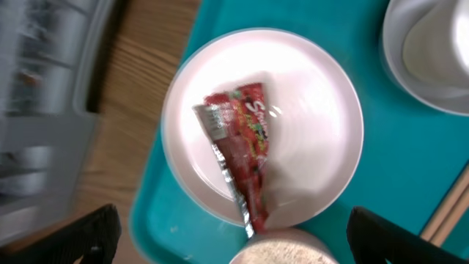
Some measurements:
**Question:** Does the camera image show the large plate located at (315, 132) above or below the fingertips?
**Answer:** above

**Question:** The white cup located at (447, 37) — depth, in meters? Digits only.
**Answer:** 0.128

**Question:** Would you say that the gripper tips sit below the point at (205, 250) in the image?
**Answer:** no

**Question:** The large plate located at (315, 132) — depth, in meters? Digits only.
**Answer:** 0.227

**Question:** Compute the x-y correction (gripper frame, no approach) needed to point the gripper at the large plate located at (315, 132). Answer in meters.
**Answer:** right: 0.079, down: 0.024

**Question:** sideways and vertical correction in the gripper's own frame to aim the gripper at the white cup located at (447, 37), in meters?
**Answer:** right: 0.116, up: 0.064

